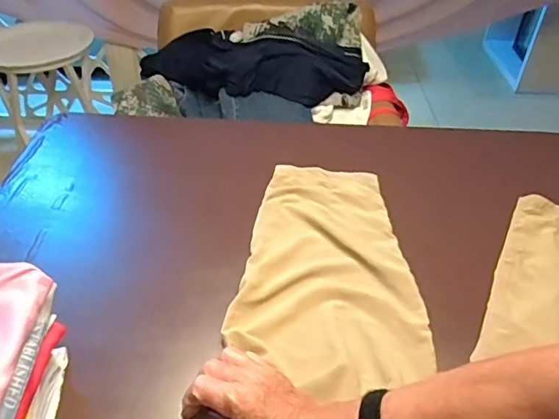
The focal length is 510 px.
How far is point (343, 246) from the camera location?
70.6cm

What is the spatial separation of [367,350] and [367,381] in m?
0.043

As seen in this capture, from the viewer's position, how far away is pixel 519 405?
1.213 ft

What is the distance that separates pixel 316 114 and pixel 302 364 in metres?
0.824

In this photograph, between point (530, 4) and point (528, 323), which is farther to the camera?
point (530, 4)

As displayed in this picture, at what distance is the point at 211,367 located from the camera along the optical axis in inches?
19.67

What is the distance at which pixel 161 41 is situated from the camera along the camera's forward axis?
4.981 feet

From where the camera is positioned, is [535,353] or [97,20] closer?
[535,353]

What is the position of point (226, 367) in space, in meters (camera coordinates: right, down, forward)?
(-0.052, 0.155, 0.499)

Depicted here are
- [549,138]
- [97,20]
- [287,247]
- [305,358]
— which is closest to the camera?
[305,358]

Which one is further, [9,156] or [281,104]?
[9,156]

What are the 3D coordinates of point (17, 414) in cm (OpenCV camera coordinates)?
(-22.2, 17.4, 42.1)

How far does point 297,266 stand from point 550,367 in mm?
354

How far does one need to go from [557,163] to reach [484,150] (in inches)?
6.11

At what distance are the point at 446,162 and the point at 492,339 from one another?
0.453m

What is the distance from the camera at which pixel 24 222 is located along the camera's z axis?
73.7cm

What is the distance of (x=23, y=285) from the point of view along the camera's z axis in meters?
0.482

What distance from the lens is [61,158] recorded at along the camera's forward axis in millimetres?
845

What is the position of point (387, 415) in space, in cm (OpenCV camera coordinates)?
(8.8, 16.8, 42.4)

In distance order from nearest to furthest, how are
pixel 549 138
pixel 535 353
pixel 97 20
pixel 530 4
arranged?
pixel 535 353 → pixel 549 138 → pixel 97 20 → pixel 530 4

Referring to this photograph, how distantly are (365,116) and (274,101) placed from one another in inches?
9.42

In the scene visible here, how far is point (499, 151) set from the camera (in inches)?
38.36

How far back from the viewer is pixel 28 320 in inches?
18.16
